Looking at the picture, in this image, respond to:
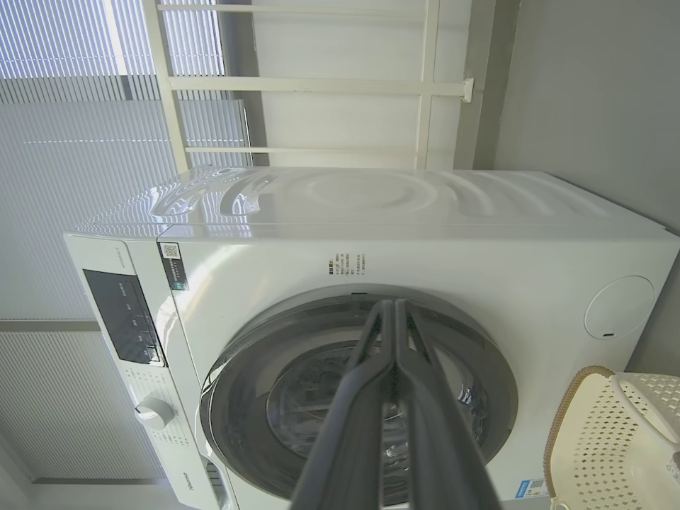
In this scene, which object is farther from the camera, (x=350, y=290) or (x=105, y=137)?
(x=105, y=137)

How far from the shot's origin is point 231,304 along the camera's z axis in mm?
448

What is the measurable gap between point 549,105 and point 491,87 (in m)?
0.157

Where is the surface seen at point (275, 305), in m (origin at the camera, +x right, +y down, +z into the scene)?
(-0.077, 0.062, 0.440)

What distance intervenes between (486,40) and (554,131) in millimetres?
280

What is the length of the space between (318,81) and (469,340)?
0.714 meters

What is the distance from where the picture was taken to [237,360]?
45.5 centimetres

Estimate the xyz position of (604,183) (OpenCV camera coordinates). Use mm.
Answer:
(433, -117, 517)

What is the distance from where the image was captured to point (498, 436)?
0.503m

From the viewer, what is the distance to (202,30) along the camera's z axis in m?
0.859

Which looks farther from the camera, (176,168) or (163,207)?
(176,168)

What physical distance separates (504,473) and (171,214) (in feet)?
2.326

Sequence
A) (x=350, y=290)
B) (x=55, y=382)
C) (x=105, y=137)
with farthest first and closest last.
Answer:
(x=55, y=382) → (x=105, y=137) → (x=350, y=290)

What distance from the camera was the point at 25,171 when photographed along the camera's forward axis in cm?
109.4

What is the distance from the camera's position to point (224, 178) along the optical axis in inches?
24.70

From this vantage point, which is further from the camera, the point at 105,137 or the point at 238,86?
the point at 105,137

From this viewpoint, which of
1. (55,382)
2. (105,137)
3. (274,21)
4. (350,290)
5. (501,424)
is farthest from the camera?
(55,382)

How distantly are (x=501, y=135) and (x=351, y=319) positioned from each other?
674mm

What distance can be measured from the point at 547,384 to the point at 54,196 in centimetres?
138.3

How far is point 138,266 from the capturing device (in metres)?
0.433

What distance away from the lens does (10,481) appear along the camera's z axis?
166.2 cm

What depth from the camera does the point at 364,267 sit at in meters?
0.412

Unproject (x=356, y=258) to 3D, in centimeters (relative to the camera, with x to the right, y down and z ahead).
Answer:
(2.0, 0.4, 40.7)
